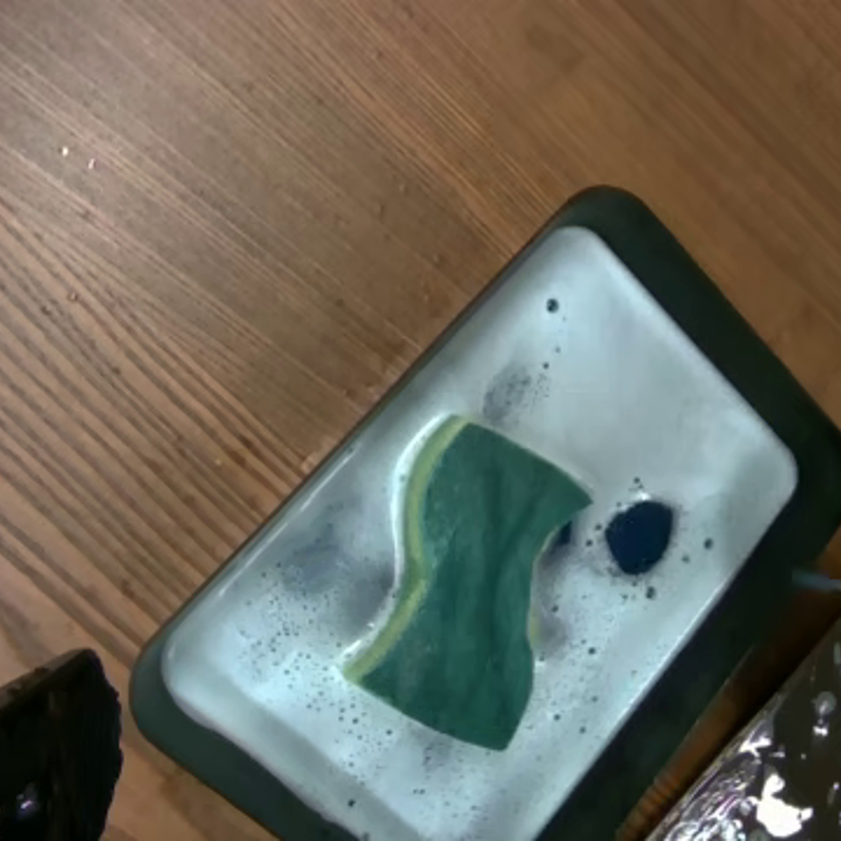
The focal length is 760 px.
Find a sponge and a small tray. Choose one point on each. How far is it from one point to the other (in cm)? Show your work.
Sponge: pixel (473, 582), depth: about 28.9 cm
Small tray: pixel (683, 267), depth: about 35.3 cm
Difference across the image: about 16.4 cm
Depth difference = 35.3 - 28.9 = 6.4 cm
Straight-line distance = sqrt(difference across the image^2 + depth difference^2) = sqrt(16.4^2 + 6.4^2) = 17.6 cm
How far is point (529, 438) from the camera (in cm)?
32.7
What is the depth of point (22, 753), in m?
0.077
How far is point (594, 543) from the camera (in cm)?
33.4
